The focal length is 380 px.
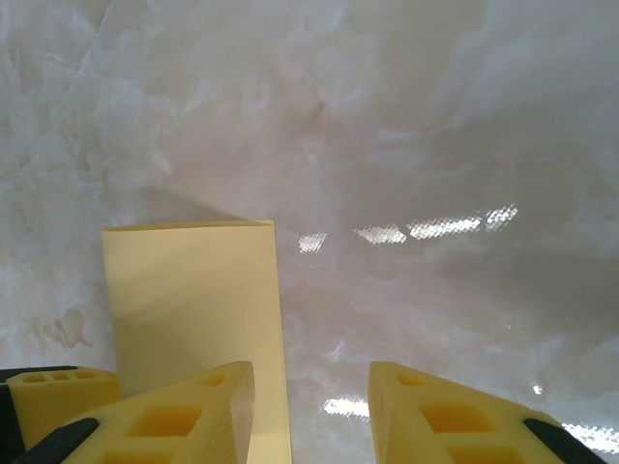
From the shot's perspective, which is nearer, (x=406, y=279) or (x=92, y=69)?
(x=406, y=279)

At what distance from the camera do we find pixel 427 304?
12.7cm

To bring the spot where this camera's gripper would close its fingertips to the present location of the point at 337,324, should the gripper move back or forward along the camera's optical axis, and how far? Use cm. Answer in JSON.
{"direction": "forward", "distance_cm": 5.2}

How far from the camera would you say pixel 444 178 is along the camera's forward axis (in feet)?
0.39

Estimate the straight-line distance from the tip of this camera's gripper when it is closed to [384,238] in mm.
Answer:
58

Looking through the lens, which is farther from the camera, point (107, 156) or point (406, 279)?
point (107, 156)

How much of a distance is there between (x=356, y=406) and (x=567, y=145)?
11.3 centimetres

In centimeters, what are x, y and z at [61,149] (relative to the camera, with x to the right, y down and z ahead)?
(-15.0, -5.3, 22.8)

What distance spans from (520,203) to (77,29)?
0.774ft

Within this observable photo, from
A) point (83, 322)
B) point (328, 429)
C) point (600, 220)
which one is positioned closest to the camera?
point (600, 220)

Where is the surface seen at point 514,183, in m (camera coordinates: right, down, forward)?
(0.060, -0.015, 0.110)

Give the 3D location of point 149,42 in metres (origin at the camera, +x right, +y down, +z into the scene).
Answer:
(-0.076, -0.092, 0.179)

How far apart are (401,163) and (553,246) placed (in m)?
0.05

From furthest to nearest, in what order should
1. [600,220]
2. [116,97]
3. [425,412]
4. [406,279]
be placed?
[116,97], [406,279], [600,220], [425,412]

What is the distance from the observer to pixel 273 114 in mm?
149

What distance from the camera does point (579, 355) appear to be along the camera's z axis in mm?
107

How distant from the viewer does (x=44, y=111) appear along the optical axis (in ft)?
0.76

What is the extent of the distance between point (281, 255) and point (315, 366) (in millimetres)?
47

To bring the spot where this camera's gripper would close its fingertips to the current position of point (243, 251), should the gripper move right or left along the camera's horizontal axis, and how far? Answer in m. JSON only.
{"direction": "left", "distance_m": 0.028}

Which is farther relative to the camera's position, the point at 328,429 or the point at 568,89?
the point at 328,429

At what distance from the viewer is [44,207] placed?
0.25 m

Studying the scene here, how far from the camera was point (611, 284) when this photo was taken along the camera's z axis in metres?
0.10

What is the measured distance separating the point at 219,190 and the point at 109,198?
0.08 m

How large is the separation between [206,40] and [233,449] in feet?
0.51

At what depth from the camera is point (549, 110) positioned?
0.10m

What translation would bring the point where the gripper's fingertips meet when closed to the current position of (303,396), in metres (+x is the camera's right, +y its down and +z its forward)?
(-0.003, 0.032, 0.064)

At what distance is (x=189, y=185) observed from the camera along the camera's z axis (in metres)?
0.18
